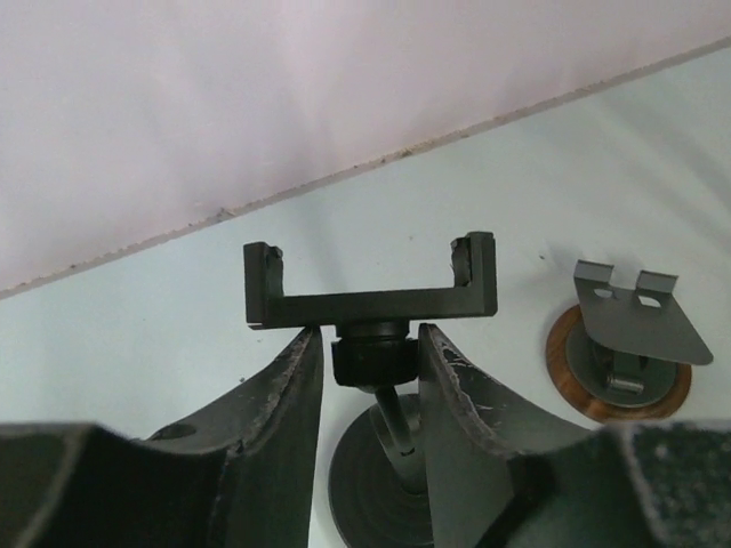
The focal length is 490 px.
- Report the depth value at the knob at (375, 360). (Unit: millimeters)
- 139 mm
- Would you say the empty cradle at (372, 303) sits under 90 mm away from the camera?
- No
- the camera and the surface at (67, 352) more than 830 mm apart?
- No
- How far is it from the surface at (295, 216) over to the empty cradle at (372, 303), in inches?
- 12.5 in
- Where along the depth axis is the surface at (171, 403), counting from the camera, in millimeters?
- 365 mm
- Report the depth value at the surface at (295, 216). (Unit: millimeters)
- 444 mm
